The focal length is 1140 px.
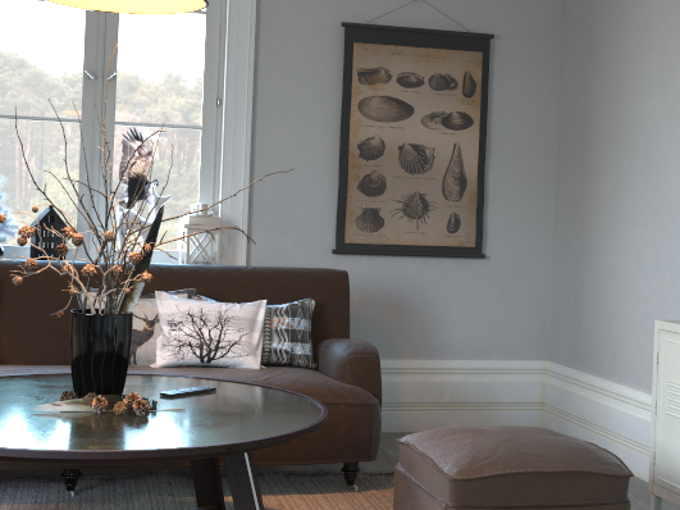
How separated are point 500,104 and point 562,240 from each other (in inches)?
30.0

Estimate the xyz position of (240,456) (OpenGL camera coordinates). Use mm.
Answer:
(-266, -537, -3065)

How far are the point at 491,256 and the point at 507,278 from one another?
14cm

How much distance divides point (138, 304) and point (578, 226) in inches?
88.1

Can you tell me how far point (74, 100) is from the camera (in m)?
5.34

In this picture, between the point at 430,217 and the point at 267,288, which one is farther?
the point at 430,217

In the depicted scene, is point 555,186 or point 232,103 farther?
point 555,186

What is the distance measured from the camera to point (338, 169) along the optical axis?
220 inches

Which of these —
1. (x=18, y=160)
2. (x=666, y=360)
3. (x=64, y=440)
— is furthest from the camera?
(x=18, y=160)

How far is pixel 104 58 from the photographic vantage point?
5350mm

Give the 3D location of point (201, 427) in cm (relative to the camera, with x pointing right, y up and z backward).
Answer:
(-37, -45, -304)

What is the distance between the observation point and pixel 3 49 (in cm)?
525

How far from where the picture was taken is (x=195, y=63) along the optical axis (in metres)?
5.45

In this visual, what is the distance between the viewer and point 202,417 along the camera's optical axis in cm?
319

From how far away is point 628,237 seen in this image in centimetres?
506

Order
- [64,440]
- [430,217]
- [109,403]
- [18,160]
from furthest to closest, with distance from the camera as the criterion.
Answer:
[430,217] → [18,160] → [109,403] → [64,440]

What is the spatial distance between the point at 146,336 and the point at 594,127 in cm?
236

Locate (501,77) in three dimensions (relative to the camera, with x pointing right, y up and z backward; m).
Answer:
(0.82, 0.91, -5.75)

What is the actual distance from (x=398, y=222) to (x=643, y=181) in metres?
1.26

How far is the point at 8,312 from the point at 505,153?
2.57m

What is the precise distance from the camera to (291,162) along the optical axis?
5.53 m

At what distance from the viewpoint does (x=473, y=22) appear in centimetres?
571

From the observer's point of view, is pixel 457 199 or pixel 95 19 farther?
pixel 457 199
